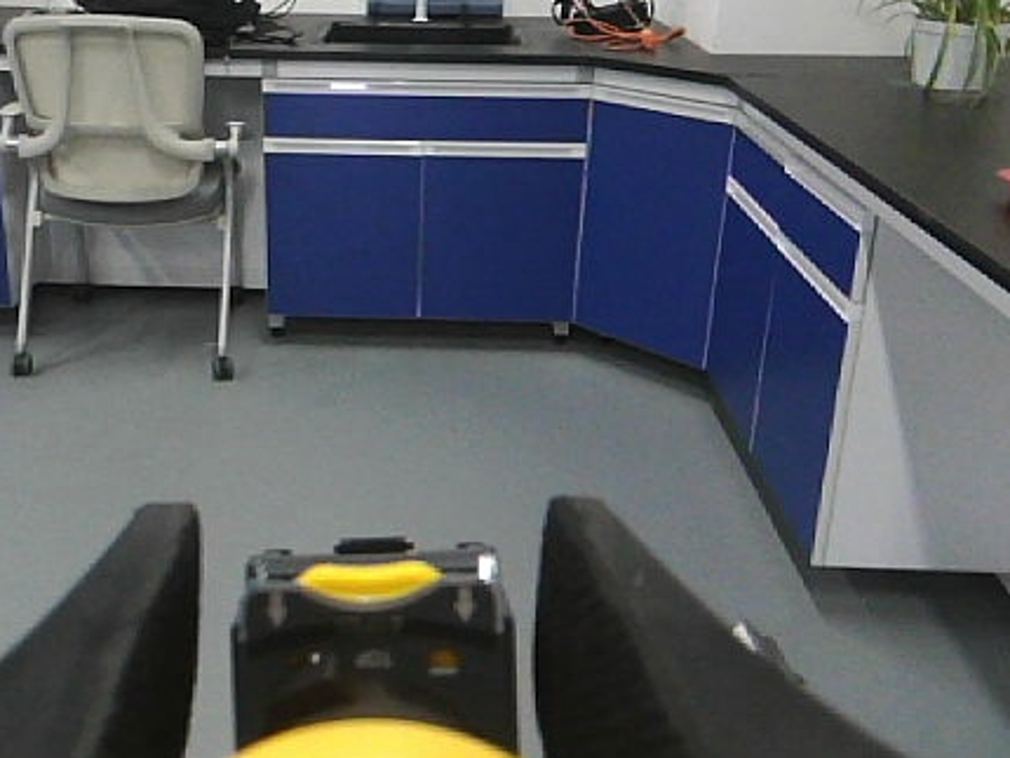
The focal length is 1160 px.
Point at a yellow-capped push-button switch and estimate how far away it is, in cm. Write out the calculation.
Location: (362, 583)
Edge pixels: (299, 585), (440, 578)
Apparent size = sqrt((440 - 299)^2 + (585 - 578)^2) = 141 px
Actual size ≈ 1.4 cm
Distance = focal length * actual size / apparent size = 1160 * 1.4 / 141 = 11.5 cm
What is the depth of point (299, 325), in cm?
311.2
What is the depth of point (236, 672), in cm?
11.0
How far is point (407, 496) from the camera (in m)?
2.274
